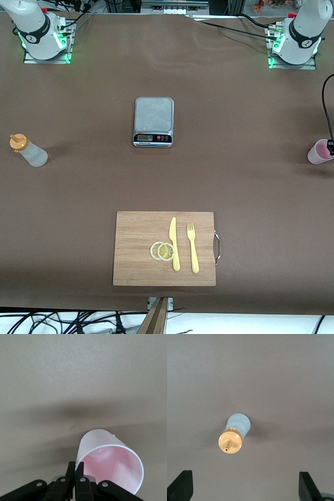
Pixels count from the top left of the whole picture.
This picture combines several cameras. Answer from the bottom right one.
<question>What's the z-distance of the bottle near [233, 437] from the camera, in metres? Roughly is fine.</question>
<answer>0.41 m.</answer>
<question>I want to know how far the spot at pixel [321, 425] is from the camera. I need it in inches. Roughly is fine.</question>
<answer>21 in.</answer>
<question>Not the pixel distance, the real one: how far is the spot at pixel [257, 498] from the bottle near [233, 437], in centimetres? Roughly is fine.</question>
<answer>32 cm.</answer>
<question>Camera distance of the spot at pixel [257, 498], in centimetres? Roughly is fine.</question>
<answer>62 cm.</answer>
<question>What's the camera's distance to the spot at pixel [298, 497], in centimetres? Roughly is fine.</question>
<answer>61 cm.</answer>
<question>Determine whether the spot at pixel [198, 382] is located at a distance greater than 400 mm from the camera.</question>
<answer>Yes.</answer>
